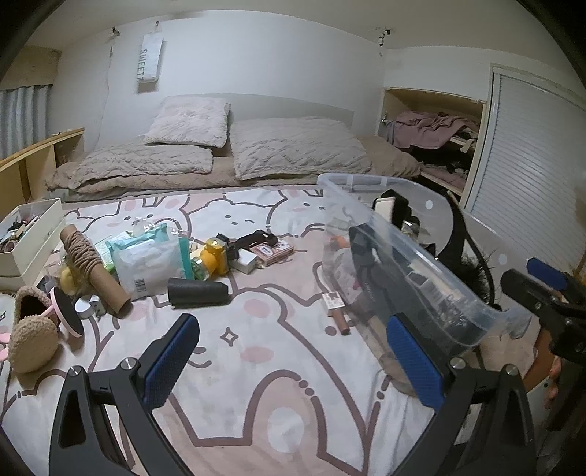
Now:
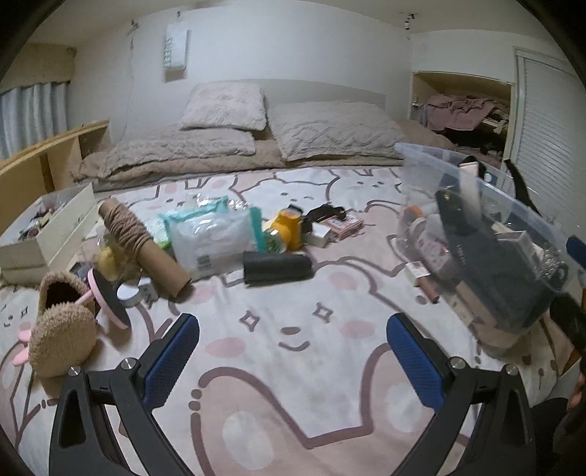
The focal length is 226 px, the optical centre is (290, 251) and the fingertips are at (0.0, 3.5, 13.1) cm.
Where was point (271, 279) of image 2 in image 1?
[192, 303]
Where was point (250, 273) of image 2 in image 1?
[173, 298]
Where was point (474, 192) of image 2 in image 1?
[384, 231]
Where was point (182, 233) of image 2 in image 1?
[123, 259]
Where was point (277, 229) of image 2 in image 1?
[203, 258]
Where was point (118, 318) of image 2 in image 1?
[72, 329]
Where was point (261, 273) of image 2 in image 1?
[183, 298]
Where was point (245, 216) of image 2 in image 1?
[175, 245]
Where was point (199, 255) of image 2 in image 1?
[136, 279]
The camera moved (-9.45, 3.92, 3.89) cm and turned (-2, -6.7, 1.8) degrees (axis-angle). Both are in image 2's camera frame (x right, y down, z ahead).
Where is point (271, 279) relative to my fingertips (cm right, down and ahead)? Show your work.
Match in image 1: (192, 303)
Lens distortion: too large to triangulate
Depth by eye ≈ 34.1 cm
Right of the camera ≈ -3.0 cm
Down from the camera ≈ 4.4 cm
From the fingertips = (right, down, depth) - fingertips = (-3.0, 4.4, 34.1) - (0.0, 3.5, 13.1) = (-3.0, 0.9, 21.0) cm
Would closing now pinch that exact spot? no
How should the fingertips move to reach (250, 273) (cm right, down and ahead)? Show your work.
Match in image 1: (173, 298)
Lens distortion: too large to triangulate
Depth by eye ≈ 31.8 cm
Right of the camera ≈ -5.8 cm
Down from the camera ≈ 3.2 cm
From the fingertips = (right, down, depth) - fingertips = (-5.8, 3.2, 31.8) - (0.0, 3.5, 13.1) = (-5.8, -0.3, 18.7) cm
Would closing now pinch that exact spot? no
